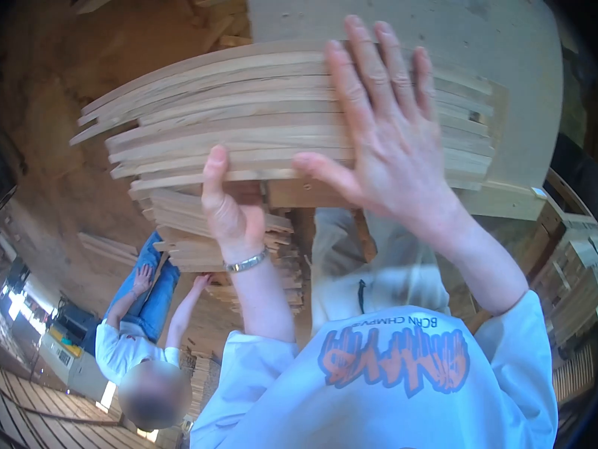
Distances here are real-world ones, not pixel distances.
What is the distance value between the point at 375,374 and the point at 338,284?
32.3cm

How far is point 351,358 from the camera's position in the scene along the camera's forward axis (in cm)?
22.6

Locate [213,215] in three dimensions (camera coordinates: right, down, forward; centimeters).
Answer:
(-8.6, -1.0, 22.3)

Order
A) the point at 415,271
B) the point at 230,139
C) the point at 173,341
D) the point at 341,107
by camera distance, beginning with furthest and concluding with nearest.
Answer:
the point at 173,341 → the point at 415,271 → the point at 230,139 → the point at 341,107

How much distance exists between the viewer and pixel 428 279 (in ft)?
1.394

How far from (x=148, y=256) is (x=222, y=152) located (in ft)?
3.573

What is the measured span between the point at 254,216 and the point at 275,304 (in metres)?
0.126

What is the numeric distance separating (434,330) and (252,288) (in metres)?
0.247

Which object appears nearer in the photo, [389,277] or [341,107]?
[341,107]

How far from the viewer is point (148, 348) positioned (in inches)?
26.79

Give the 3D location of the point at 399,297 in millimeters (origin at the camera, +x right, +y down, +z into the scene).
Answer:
(207, 145, 418)

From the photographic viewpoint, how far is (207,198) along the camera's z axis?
213mm

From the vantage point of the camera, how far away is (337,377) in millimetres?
205

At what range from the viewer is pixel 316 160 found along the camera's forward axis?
190 millimetres

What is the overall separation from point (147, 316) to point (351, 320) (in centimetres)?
111.3

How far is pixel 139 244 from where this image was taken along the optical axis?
1.615 m

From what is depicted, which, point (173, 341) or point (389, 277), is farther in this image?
point (173, 341)

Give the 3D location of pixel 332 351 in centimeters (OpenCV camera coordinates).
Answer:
(4.3, 15.2, 24.5)

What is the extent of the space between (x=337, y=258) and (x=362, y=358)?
37.7 centimetres

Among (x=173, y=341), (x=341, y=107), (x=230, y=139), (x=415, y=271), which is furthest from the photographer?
(x=173, y=341)

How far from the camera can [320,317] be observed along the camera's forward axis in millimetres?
498

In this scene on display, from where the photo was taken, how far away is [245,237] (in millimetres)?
252

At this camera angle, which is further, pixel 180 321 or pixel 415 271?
pixel 180 321
